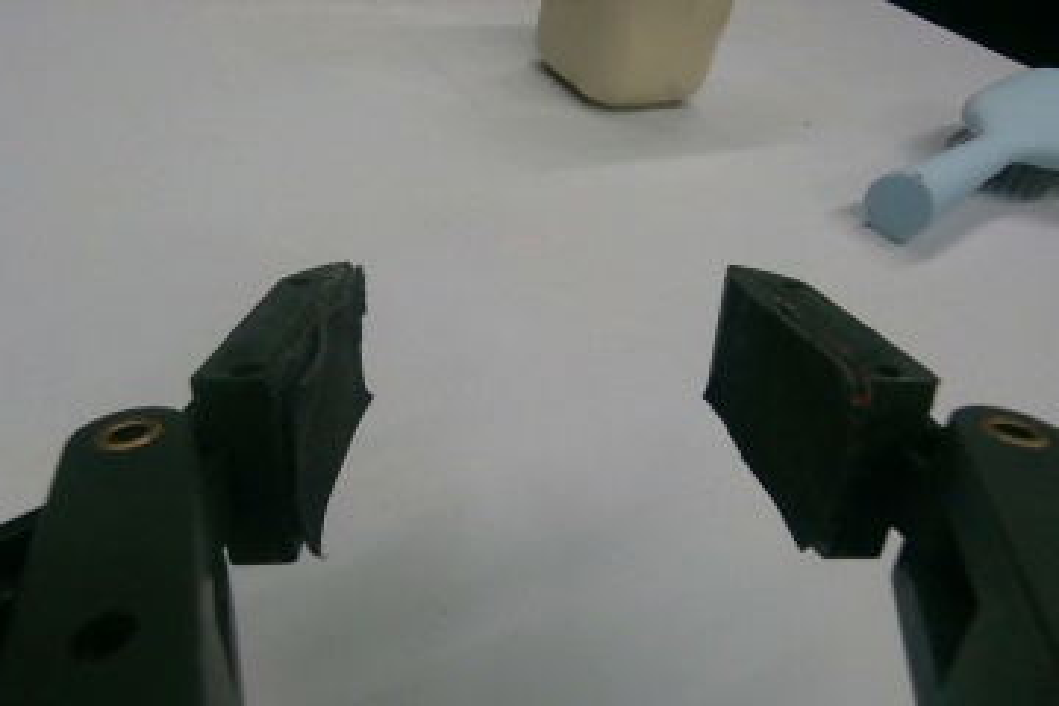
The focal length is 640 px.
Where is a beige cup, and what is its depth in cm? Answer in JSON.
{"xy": [625, 48], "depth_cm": 31.7}
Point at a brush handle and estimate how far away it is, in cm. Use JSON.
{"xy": [919, 192], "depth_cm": 27.4}
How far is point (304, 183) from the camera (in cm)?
24.8
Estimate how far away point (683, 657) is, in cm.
13.9
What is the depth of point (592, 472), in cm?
17.1
